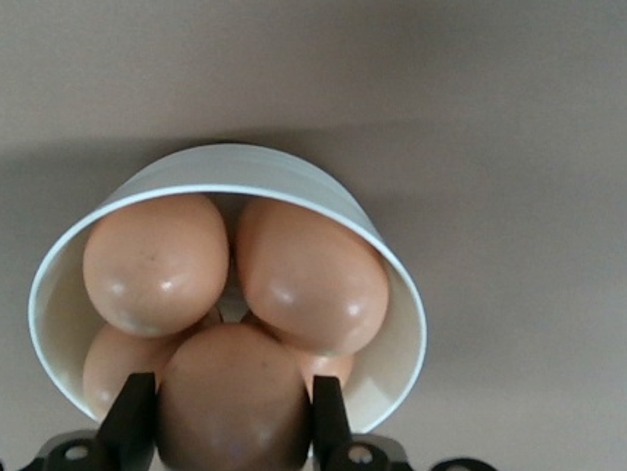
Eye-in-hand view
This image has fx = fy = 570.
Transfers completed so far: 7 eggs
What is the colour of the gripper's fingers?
Black
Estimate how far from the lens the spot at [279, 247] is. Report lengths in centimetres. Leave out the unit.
15.9
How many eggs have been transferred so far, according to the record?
According to the record, 7 eggs have been transferred so far.
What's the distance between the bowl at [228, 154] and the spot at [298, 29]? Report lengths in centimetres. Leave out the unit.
4.2
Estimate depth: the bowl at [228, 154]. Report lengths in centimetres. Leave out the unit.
17.0
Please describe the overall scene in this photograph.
A white, round container holding several smooth brown eggs is seen against a plain greyish surface. The dark fingers of a gripper reach in from the bottom edge, on either side of the nearest egg.
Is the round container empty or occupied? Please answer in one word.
Occupied
